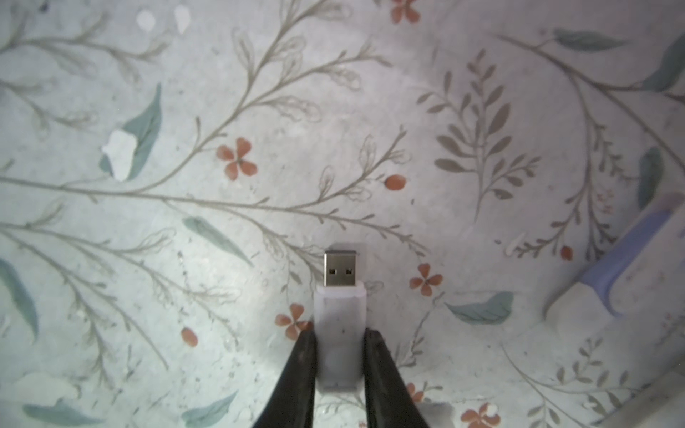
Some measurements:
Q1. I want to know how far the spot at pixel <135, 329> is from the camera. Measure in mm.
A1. 94 millimeters.

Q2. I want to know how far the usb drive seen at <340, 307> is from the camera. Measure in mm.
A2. 87 millimeters.

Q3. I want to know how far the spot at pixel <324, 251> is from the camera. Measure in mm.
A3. 92 millimeters.

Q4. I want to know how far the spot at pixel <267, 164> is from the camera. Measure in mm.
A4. 87 millimeters.

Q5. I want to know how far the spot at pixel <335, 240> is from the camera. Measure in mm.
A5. 92 millimeters.

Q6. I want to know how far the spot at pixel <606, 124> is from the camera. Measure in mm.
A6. 89 millimeters.

